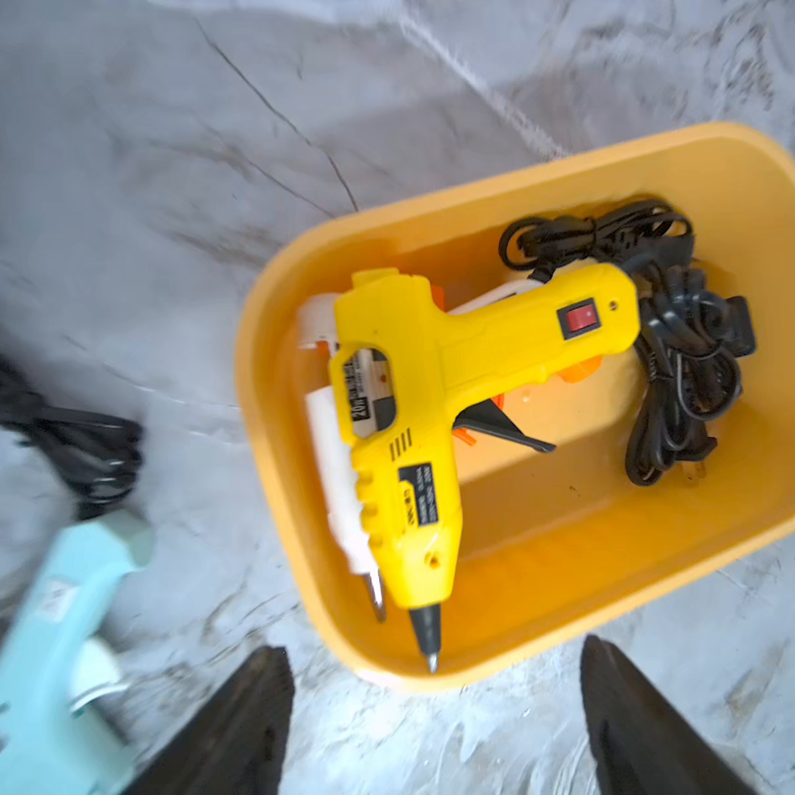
How far is the yellow hot melt glue gun laterally from where the fingertips are?
right 0.8 centimeters
To line the tool tip up with the yellow hot melt glue gun, do you move up or down in the image?
up
Tell me how much farther the gripper must advance to line up with the yellow hot melt glue gun.
about 8.1 centimeters
